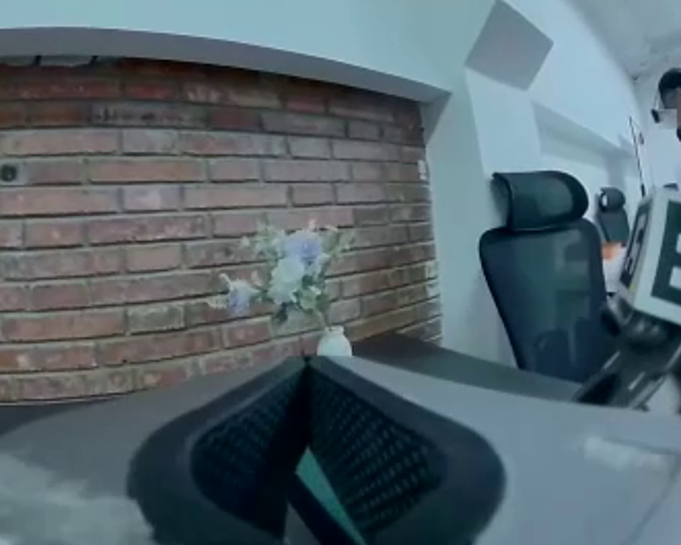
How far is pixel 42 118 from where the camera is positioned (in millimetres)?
364

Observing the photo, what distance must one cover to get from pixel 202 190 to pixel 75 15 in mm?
403

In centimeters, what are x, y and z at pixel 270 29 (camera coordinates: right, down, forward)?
(-12.5, -46.4, 46.6)

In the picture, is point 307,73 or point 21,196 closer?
point 21,196

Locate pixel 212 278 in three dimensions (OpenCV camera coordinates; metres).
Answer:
(-0.253, 0.019, 0.595)

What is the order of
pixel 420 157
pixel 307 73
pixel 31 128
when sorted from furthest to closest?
pixel 420 157
pixel 307 73
pixel 31 128

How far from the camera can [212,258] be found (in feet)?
1.940

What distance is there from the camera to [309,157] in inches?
27.15

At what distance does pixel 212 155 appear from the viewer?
1.851ft

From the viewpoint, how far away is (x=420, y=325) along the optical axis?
93.8 centimetres

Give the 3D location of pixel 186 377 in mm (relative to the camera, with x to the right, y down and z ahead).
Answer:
(-300, 223, 583)

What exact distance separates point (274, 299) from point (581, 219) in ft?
3.004

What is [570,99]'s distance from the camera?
4.024 feet

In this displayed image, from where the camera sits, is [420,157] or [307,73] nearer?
[307,73]

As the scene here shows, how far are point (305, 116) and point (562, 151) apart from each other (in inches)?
52.70

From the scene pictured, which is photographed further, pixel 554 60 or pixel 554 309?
pixel 554 60

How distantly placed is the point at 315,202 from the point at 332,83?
0.327m

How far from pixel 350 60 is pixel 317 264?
469 millimetres

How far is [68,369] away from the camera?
0.456 meters

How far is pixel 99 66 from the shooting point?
403mm

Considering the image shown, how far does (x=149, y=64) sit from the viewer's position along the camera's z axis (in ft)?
1.501

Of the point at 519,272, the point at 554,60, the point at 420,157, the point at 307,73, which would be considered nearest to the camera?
the point at 307,73

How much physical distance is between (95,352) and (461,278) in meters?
0.910
